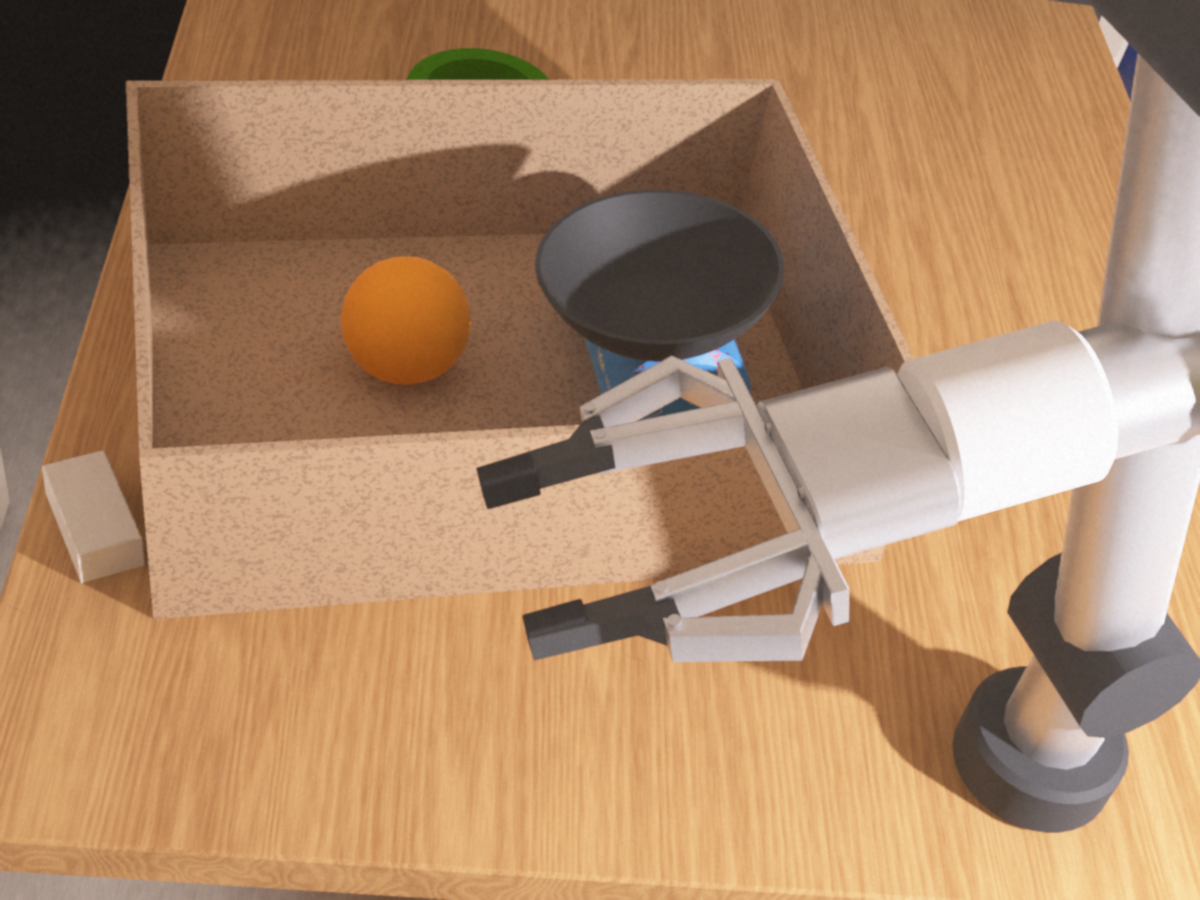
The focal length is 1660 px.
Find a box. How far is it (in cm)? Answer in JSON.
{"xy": [93, 516], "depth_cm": 85.9}
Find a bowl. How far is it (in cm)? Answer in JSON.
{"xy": [659, 273], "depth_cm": 95.3}
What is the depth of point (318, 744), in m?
0.810
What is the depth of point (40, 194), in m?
2.280
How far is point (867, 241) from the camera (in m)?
1.151
